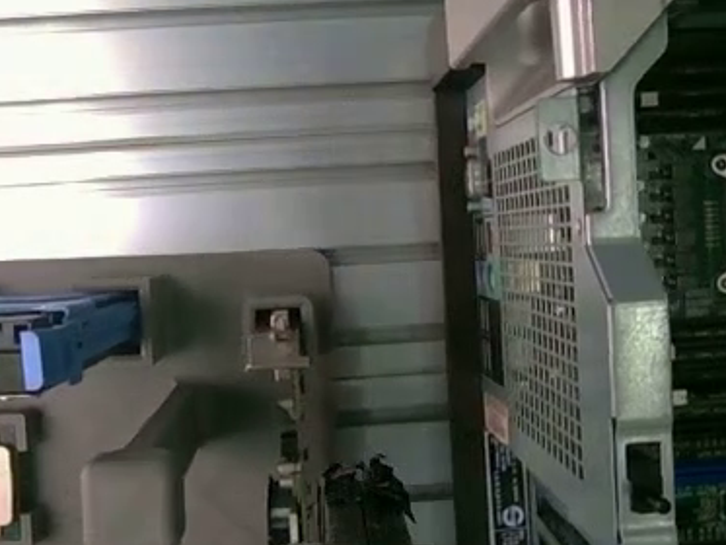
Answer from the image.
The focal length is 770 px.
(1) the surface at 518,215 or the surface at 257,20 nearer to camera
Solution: the surface at 518,215
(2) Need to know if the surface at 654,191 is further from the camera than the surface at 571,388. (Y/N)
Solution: Y
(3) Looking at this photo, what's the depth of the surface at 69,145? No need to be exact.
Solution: 36 cm
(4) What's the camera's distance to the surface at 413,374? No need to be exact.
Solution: 38 cm
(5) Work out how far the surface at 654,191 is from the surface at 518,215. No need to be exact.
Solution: 11 cm
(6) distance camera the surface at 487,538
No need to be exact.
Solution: 37 cm
